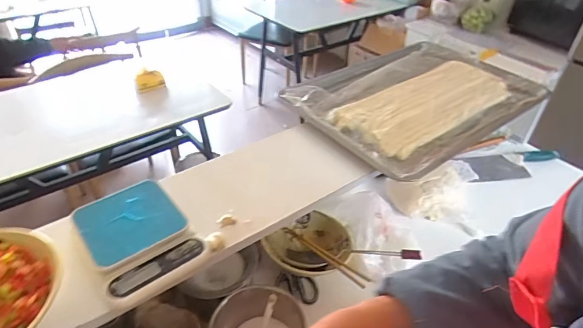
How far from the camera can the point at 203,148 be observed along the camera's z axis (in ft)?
5.254

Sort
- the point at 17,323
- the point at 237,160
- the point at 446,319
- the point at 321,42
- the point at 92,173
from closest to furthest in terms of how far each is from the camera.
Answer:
the point at 446,319, the point at 17,323, the point at 237,160, the point at 92,173, the point at 321,42

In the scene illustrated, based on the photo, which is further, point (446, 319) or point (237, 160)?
point (237, 160)

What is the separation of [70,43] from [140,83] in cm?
71.3

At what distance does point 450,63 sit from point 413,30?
983 millimetres

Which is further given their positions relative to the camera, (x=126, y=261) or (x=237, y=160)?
(x=237, y=160)

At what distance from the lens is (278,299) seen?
2.251 ft

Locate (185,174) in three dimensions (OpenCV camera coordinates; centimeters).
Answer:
(-18.4, 1.8, 67.0)

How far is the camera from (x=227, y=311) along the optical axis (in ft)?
2.215

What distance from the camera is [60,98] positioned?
1.637m

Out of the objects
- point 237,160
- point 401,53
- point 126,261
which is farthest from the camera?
point 401,53

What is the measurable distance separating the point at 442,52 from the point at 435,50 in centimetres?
2.0

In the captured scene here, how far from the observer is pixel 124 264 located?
1.663 ft

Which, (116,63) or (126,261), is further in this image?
(116,63)

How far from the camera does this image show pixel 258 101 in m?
2.544

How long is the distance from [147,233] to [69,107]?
1408mm

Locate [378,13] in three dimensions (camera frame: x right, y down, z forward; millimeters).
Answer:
(483, -834, 2139)

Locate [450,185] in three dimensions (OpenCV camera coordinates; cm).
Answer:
(37.8, 5.1, 91.6)

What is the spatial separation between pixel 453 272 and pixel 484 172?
0.755 meters

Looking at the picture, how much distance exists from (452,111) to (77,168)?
54.03 inches

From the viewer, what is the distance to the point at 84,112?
171.8 centimetres

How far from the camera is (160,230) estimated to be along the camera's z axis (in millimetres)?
553

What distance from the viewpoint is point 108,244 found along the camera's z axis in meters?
0.535
